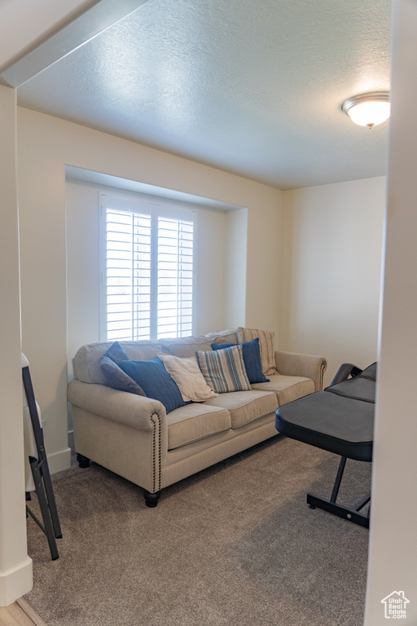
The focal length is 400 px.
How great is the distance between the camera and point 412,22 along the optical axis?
74cm

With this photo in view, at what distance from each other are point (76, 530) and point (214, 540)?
809 mm

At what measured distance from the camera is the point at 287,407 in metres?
2.31

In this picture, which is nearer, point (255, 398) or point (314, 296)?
point (255, 398)

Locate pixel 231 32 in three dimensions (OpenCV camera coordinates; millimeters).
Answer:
(112, -1356, 1955)

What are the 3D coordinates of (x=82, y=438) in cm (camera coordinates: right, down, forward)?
(-98, 98, 315)

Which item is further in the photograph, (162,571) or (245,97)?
(245,97)

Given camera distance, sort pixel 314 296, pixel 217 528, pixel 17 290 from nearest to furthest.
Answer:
pixel 17 290 → pixel 217 528 → pixel 314 296

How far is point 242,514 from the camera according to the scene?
100.0 inches

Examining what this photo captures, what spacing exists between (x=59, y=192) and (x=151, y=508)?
2.36 meters

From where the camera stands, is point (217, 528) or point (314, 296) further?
point (314, 296)

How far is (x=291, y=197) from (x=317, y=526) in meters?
4.04

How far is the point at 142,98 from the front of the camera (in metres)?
2.67

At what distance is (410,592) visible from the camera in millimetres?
772

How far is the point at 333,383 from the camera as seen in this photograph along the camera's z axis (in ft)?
9.82

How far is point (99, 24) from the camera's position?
1.35m

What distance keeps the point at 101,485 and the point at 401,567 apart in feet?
8.26

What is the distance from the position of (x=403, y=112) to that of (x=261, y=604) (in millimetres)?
1996

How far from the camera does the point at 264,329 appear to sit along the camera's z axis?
521 cm

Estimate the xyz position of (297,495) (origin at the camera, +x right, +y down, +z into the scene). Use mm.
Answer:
(613, 1258, 2783)

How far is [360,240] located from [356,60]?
275 centimetres

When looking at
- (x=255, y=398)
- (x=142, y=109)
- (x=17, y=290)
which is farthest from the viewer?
(x=255, y=398)

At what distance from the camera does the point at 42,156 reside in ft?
9.81
